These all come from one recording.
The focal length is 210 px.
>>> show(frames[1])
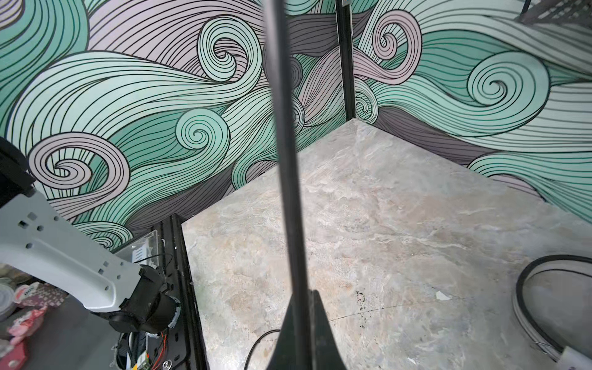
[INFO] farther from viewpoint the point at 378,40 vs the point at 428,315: point at 378,40
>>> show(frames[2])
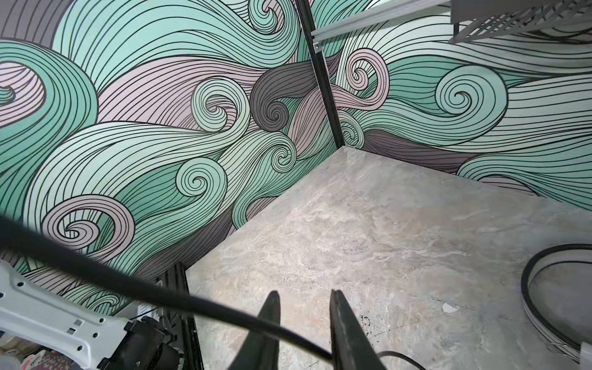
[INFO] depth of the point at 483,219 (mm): 440
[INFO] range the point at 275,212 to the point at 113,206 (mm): 439
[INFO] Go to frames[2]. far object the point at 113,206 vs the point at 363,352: point at 113,206
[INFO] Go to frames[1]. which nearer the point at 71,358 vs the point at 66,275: point at 66,275
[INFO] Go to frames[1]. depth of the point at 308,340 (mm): 70
